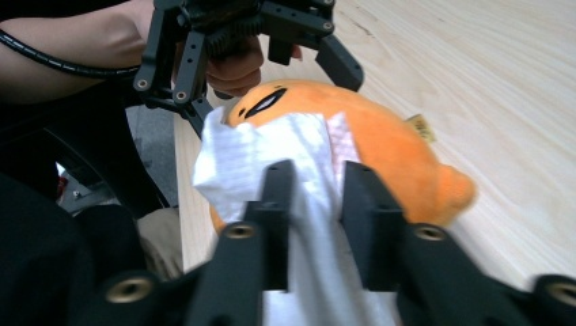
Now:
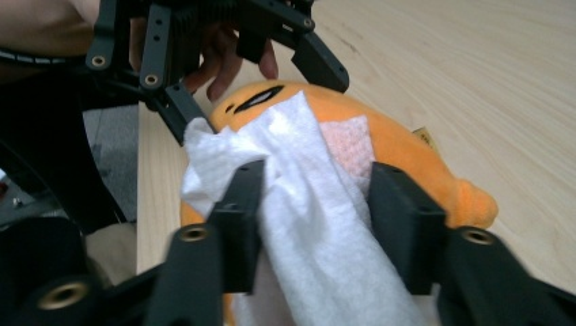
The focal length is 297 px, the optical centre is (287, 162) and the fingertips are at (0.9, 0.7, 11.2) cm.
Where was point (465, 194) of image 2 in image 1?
[445, 181]
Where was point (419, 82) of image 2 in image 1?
[431, 61]
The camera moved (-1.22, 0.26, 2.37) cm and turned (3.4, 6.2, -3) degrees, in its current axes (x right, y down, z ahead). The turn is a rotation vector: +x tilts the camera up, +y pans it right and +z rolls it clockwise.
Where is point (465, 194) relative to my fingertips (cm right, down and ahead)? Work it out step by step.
Match in image 1: (445, 181)
Lens distortion: small
With the camera's turn undone = (445, 181) rotated by (-3.4, -6.2, 3) degrees = (405, 205)
Parallax in x = 405 − 465 = -60 px
Pixels from centre = 405 − 287 = 118 px
Depth = (focal length × move right − pixels from centre × move ahead) / parallax = (297 × (-1.22) − 118 × 2.37) / (-60) = (-362.34 − 279.66) / (-60) = -642 / (-60) = 10.7 cm
Right of the camera = (x − centre x) × depth / focal length = (465 − 287) × 10.7 / 297 = 6.4 cm
Down from the camera = (y − centre y) × depth / focal length = (194 − 162) × 10.7 / 297 = 1.2 cm
From the fingertips = (right, down, depth) − fingertips = (6.4, 1.2, 10.7) − (0.9, 0.7, 11.2) = (5.5, 0.5, -0.5) cm
Would the fingertips close on that exact spot? no
